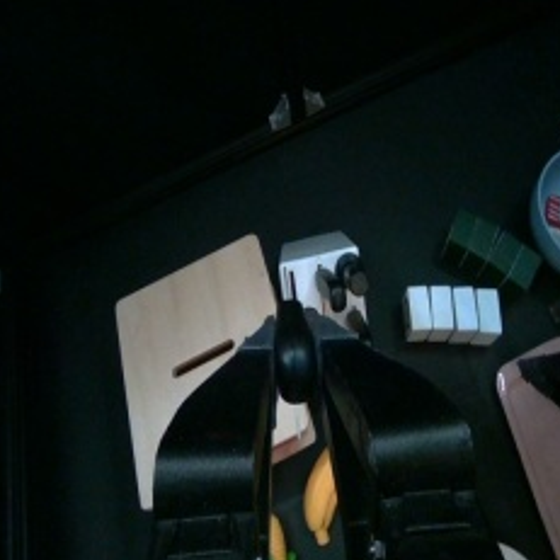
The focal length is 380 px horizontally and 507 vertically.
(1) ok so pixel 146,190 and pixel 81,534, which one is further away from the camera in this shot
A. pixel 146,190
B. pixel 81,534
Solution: A. pixel 146,190
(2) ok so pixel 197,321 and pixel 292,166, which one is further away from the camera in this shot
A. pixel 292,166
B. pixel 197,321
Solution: A. pixel 292,166
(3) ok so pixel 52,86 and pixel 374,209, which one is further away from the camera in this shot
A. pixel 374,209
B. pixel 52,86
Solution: A. pixel 374,209
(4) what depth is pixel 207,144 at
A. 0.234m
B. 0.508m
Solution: B. 0.508m
